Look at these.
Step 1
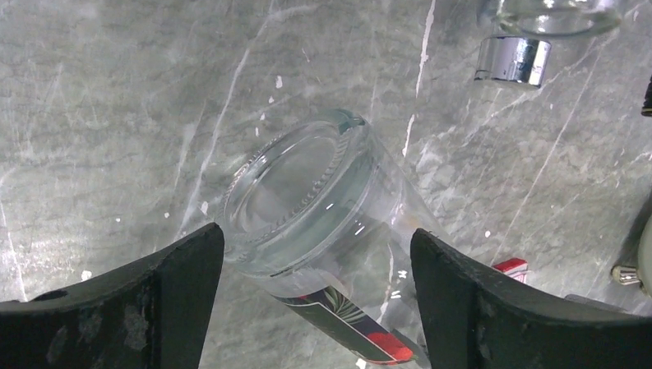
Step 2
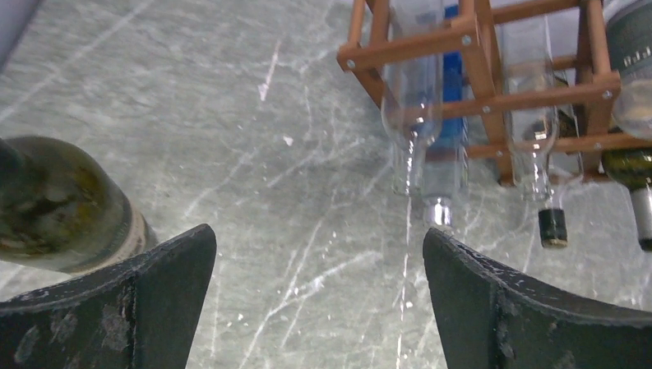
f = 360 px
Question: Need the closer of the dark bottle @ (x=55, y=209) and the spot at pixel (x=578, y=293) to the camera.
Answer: The dark bottle @ (x=55, y=209)

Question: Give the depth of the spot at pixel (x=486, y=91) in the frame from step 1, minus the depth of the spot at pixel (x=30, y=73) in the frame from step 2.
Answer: -12.6 cm

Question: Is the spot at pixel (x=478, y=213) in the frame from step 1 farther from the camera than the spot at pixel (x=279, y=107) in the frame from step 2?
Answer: No

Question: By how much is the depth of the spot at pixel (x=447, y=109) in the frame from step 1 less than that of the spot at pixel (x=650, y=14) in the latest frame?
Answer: 7.2 cm

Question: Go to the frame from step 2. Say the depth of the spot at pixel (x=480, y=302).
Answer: About 9.1 cm

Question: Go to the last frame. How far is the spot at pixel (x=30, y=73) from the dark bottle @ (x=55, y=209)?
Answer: About 31.9 cm

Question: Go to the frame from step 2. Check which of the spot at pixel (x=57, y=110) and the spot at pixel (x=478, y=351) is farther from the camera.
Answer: The spot at pixel (x=57, y=110)

